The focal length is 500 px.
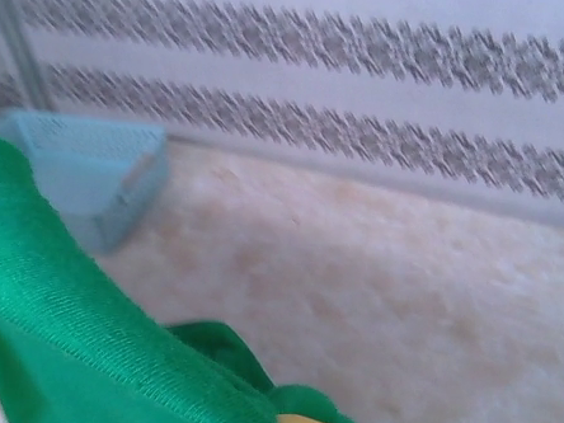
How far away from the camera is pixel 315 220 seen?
28.15 inches

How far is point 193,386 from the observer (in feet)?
0.232

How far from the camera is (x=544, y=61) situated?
0.586 m

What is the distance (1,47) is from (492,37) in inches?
30.85

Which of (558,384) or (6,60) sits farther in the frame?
(6,60)

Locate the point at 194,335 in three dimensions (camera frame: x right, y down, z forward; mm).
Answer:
(-98, 141, 552)

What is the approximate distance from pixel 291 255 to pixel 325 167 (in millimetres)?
194

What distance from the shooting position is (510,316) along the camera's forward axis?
57.5cm

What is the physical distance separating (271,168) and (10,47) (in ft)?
1.679

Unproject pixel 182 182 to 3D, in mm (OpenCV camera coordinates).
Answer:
(-159, -45, 797)

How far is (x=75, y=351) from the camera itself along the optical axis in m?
0.068

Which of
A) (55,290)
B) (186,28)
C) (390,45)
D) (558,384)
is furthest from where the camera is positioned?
(186,28)

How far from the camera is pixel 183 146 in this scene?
87.2 cm

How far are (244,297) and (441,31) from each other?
39.5 centimetres

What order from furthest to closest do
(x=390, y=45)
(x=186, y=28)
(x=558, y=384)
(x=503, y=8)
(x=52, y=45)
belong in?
(x=52, y=45)
(x=186, y=28)
(x=390, y=45)
(x=503, y=8)
(x=558, y=384)

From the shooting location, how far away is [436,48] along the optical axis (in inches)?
24.64

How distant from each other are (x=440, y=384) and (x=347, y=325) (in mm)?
118

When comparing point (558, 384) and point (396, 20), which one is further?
point (396, 20)

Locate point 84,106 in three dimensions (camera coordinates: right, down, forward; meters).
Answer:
(-0.371, -0.197, 0.939)

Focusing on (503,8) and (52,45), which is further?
(52,45)

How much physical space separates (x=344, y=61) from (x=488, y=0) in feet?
0.602

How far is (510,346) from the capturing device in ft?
1.790

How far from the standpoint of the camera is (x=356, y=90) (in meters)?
0.700
